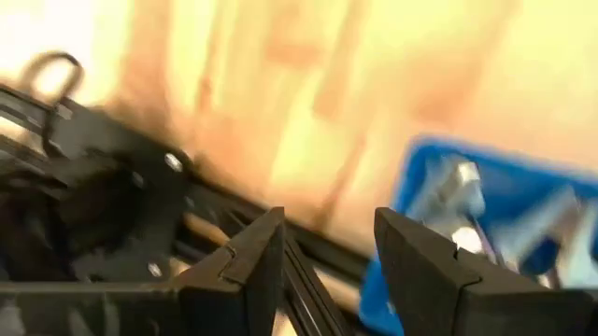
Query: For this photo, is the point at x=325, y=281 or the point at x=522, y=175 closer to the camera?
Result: point at x=522, y=175
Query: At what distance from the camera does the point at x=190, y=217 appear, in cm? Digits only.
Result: 24.3
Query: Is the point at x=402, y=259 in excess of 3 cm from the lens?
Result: yep
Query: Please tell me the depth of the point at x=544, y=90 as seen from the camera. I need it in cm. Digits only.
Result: 16.7
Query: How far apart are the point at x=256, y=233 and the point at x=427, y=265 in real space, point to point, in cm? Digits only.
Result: 4.2
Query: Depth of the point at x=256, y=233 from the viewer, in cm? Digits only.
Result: 8.0
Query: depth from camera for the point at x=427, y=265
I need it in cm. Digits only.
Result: 6.9
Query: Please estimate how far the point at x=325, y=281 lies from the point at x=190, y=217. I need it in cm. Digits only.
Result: 11.8
